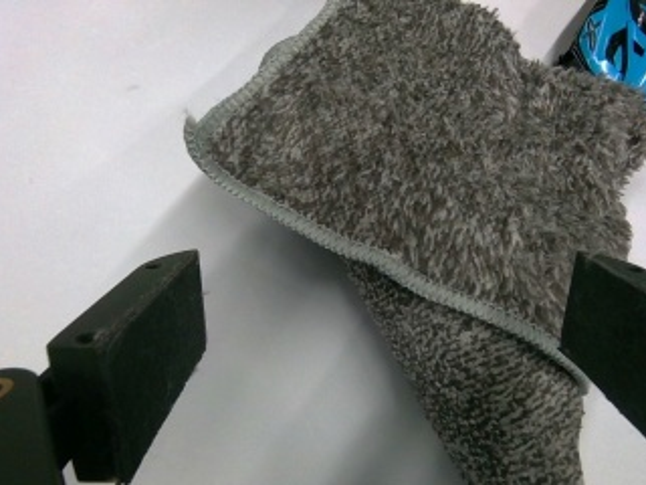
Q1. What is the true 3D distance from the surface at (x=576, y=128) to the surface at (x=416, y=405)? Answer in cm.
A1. Roughly 11.0 centimeters.

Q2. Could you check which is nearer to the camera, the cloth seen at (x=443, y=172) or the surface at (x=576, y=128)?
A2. That would be the cloth seen at (x=443, y=172).

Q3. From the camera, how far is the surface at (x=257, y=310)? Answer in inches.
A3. 6.0 inches or so.

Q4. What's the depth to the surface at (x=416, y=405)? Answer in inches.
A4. About 5.5 inches from the camera.

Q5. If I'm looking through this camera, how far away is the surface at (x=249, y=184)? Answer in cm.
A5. It's about 12.9 centimeters away.

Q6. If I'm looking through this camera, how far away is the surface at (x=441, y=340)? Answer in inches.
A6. It's 4.6 inches away.

